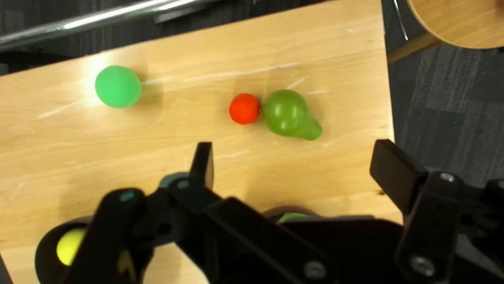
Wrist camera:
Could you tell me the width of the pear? Approximately 61 mm.
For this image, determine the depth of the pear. 387 mm.
